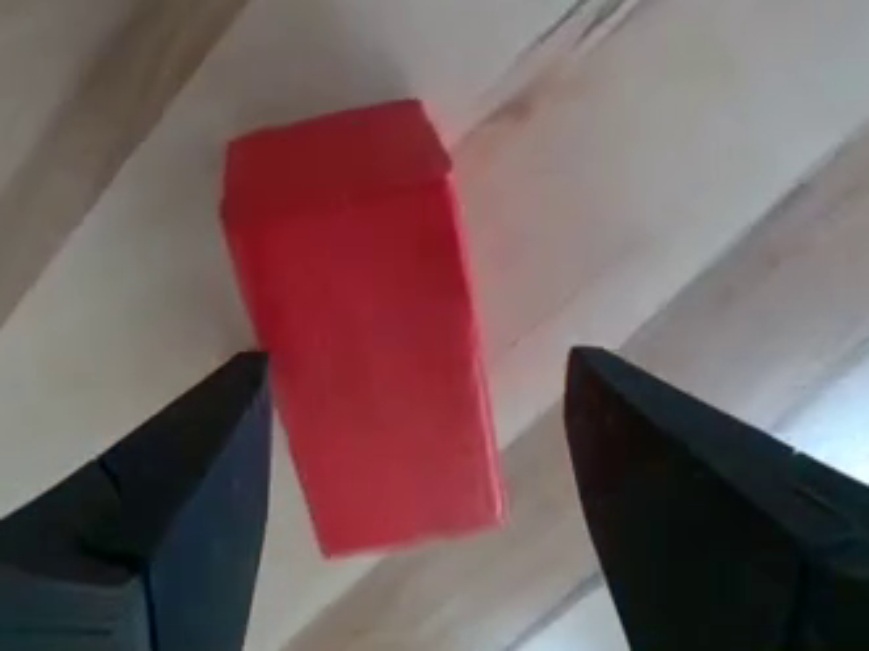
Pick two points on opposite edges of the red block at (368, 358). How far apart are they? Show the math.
Physical size ≈ 6.5 cm
Edges: (322, 119), (404, 544)
Size in pixels = √((404 - 322)² + (544 - 119)²) = 433 px
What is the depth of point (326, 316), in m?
0.11
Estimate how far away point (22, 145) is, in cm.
12.8
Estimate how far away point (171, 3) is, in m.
0.12
